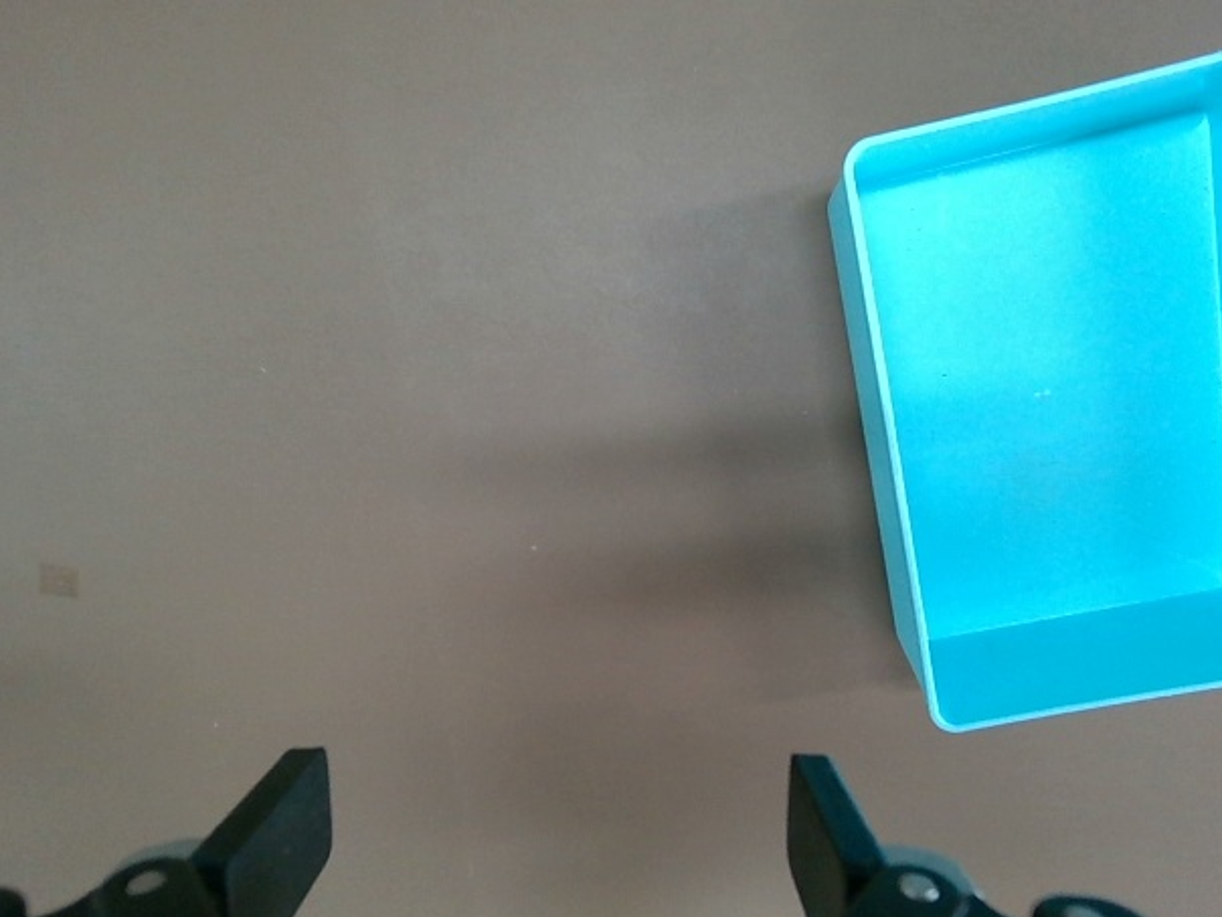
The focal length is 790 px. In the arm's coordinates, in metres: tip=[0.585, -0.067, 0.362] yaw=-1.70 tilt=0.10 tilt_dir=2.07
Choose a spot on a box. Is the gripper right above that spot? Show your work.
Box: pixel (889, 466)
Going straight down, the gripper lands at: (639, 484)
Gap right in the image ≈ 0.137 m
Gap up in the image ≈ 0.026 m
Image right, in the arm's axes = (cos(yaw), sin(yaw)) = (cos(-1.70), sin(-1.70)) = (-0.129, -0.992)
Image up, in the arm's axes = (-sin(yaw), cos(yaw)) = (0.992, -0.129)
Move = gap right × image right + gap up × image up = 0.137 × (-0.129, -0.992) + 0.026 × (0.992, -0.129) = (0.008, -0.139) m
Goal = tip + move = (0.585, -0.067) + (0.008, -0.139) = (0.593, -0.206) m
Length of the move = √(0.008² + (-0.139)²) = 0.139 m
Lined up (within 0.02 m)? 0.139 ≥ 0.02, so no
